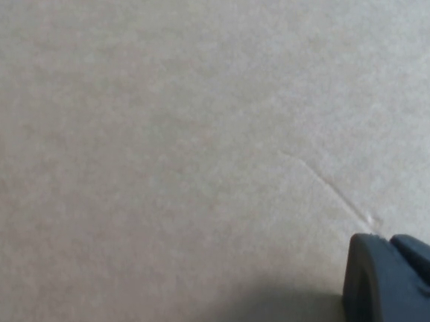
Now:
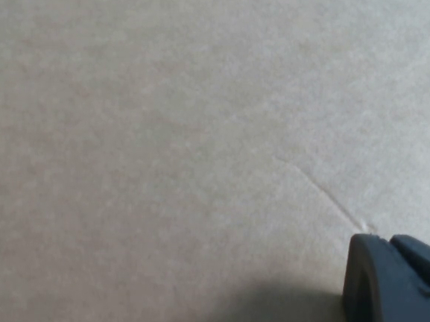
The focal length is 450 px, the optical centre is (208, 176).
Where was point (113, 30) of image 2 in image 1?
[124, 31]
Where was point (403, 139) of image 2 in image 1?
[413, 132]
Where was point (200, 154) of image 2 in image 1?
[206, 149]
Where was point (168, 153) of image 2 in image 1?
[174, 148]
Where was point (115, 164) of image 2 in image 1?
[123, 159]
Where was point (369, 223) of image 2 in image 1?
[374, 216]
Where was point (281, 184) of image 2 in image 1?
[285, 178]
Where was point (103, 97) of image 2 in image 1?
[114, 95]
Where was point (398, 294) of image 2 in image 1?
on the gripper
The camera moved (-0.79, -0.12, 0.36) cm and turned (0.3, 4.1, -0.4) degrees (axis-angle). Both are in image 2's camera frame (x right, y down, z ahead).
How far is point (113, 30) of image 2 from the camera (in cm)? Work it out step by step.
Same point in image 1: (124, 31)
Lens distortion: small
Without the rotation = (124, 31) rotated by (-0.3, -4.1, 0.4) degrees = (91, 31)
Parallax in x = 91 − 113 = -22 px
Pixels from centre = 91 − 208 = -117 px
Depth = (focal length × move right − pixels from centre × move ahead) ÷ parallax = (450 × (-0.79) − (-117) × 0.36) ÷ (-22) = (-355.5 − (-42.12)) ÷ (-22) = -313.38 ÷ (-22) = 14.2 cm
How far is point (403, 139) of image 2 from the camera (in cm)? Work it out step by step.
Same point in image 1: (413, 132)
Lens distortion: small
Without the rotation = (413, 132) rotated by (-0.3, -4.1, 0.4) degrees = (375, 137)
Parallax in x = 375 − 403 = -28 px
Pixels from centre = 375 − 208 = 167 px
Depth = (focal length × move right − pixels from centre × move ahead) ÷ parallax = (450 × (-0.79) − 167 × 0.36) ÷ (-28) = (-355.5 − 60.12) ÷ (-28) = -415.62 ÷ (-28) = 14.8 cm
